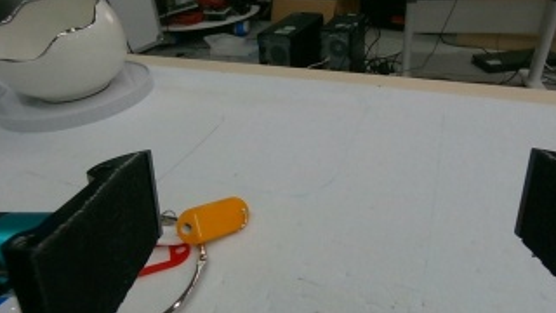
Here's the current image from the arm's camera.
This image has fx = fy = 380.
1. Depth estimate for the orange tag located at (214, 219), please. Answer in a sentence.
The depth is 23.2 centimetres.
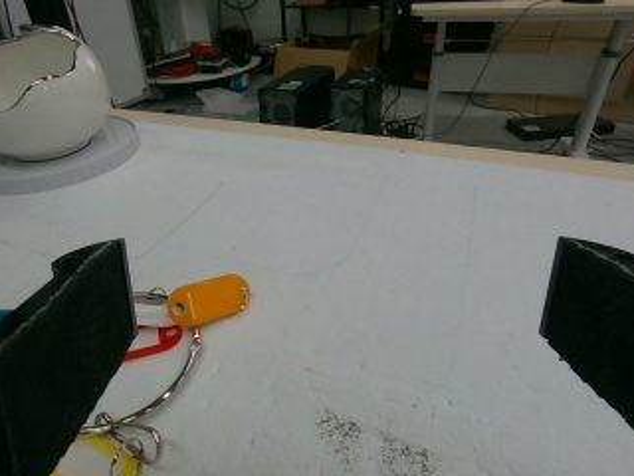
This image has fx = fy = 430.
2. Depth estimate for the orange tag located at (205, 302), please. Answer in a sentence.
The depth is 22.8 centimetres.
